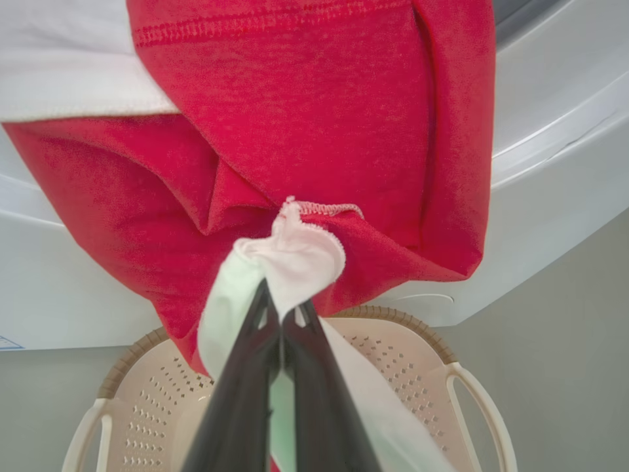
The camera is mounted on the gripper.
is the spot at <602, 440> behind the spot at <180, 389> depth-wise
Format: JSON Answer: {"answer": true}
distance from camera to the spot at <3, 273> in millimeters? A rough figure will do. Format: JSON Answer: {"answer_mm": 215}
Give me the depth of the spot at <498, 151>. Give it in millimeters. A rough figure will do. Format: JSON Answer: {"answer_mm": 197}
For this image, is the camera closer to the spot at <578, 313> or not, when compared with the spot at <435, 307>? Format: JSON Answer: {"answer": false}
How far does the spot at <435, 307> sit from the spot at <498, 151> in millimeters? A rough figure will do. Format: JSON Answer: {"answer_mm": 200}
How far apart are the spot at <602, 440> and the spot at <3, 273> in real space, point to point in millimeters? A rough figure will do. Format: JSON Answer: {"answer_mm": 751}
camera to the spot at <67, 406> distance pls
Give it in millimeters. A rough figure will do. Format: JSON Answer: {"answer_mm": 318}
